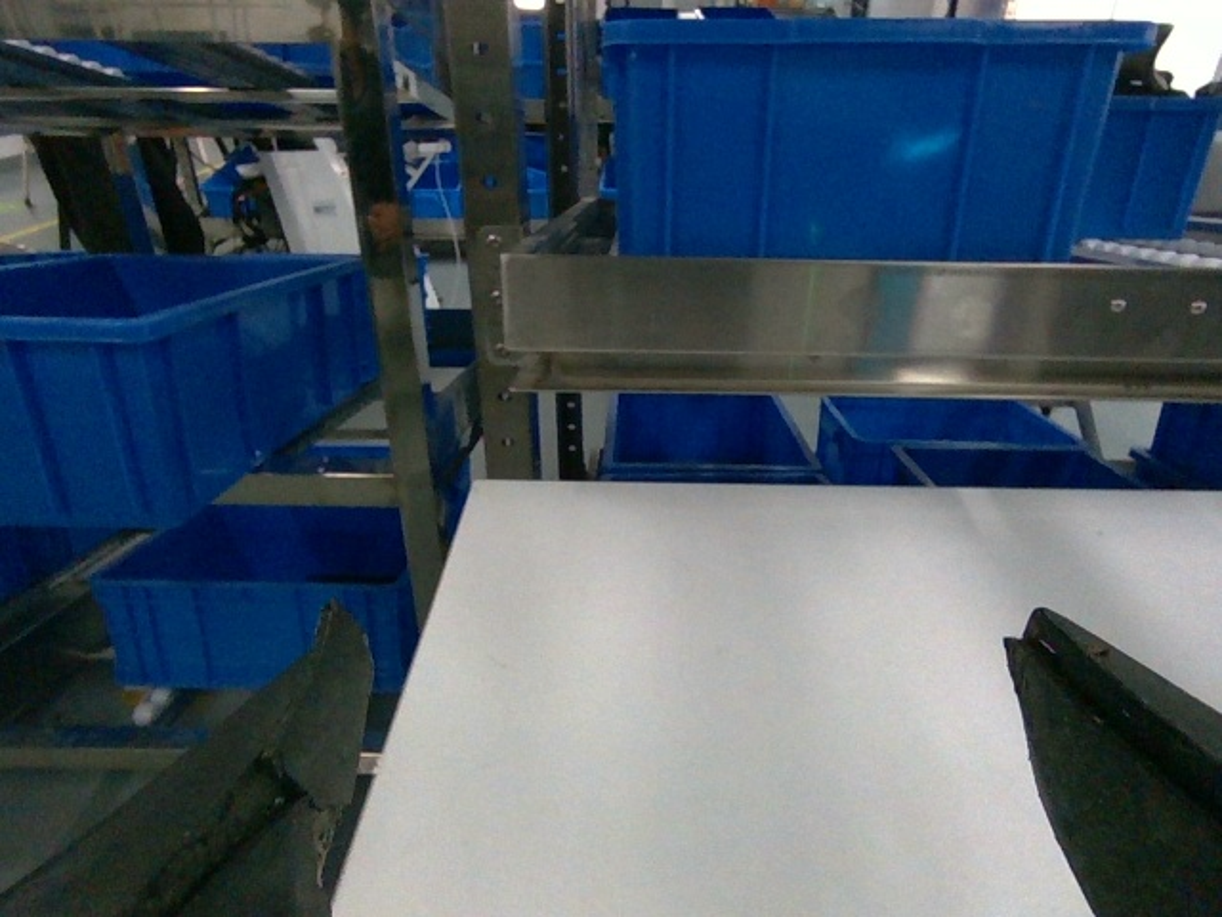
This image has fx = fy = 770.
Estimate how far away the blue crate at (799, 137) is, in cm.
52.7
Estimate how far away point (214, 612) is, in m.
1.011
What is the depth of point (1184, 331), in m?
0.561
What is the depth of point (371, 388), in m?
1.045
